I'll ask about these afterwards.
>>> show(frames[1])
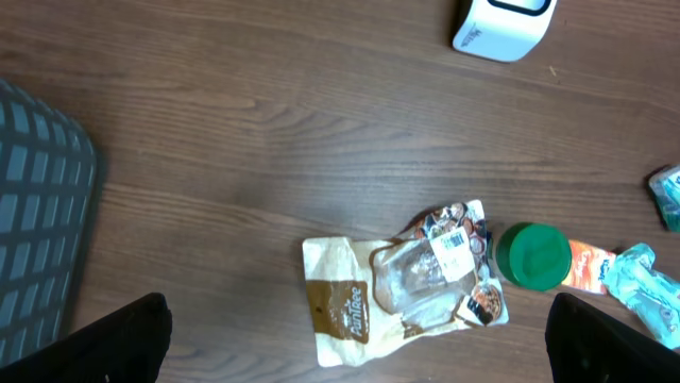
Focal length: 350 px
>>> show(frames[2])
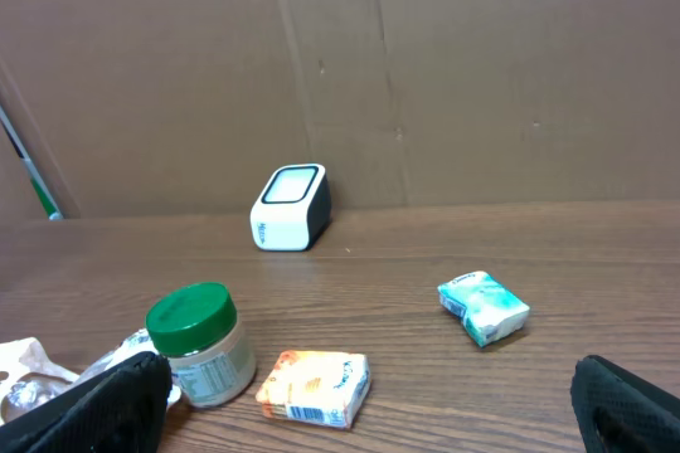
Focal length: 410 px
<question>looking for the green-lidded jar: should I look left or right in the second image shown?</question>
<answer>left</answer>
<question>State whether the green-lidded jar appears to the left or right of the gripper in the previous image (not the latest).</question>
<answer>right</answer>
